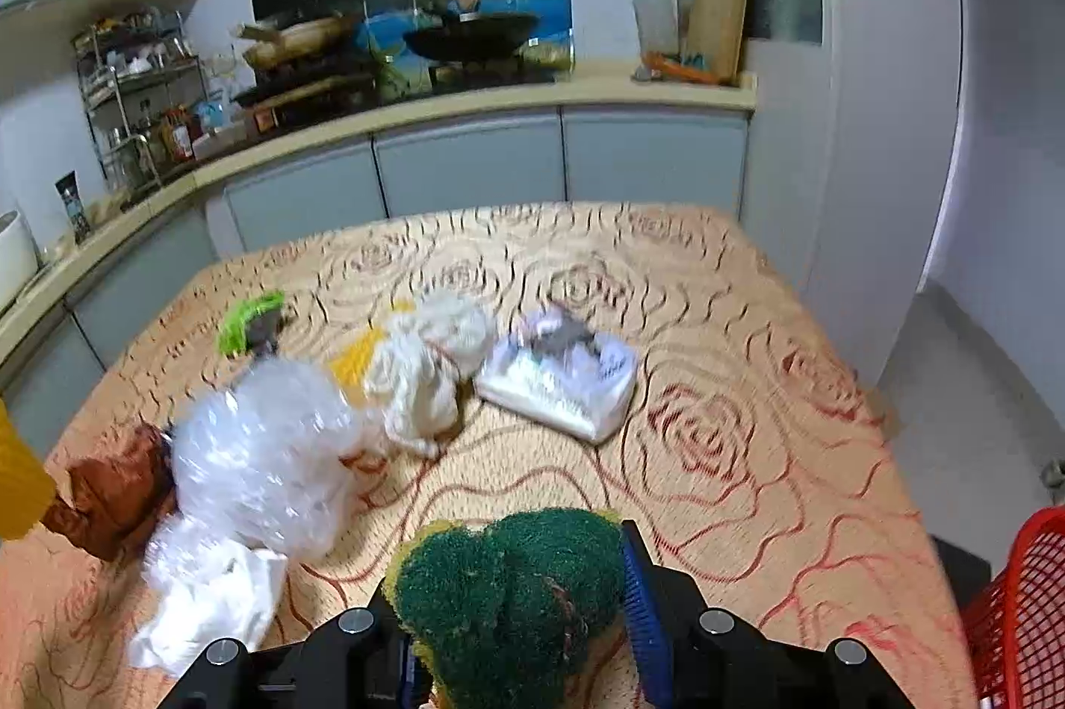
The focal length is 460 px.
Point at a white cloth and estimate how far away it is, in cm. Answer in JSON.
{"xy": [435, 345], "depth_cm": 21.3}
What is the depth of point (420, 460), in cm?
21.4
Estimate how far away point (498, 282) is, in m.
0.329
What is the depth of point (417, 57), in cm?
98.8
